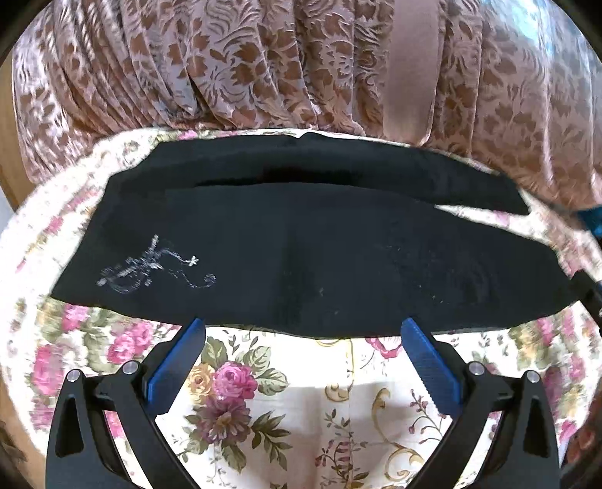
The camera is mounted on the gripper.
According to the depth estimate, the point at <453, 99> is 37.8 cm from the camera.
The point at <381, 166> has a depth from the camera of 32.2 cm.
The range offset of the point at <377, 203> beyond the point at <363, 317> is 8.6 cm.
